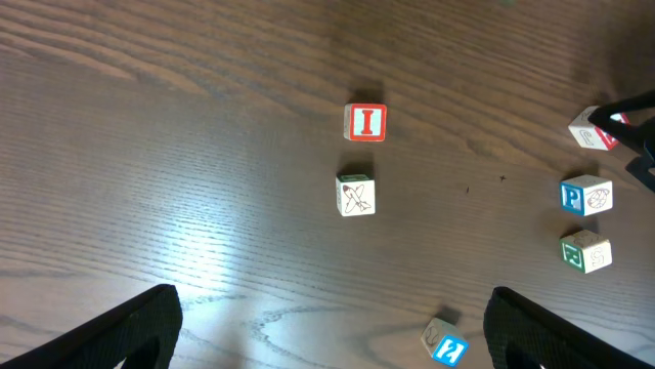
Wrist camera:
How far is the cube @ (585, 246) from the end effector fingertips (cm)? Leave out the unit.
35.0
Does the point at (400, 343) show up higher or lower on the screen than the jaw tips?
lower
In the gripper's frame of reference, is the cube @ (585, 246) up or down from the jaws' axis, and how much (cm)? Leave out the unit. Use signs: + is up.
-12.9
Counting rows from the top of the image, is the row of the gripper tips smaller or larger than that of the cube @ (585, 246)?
larger
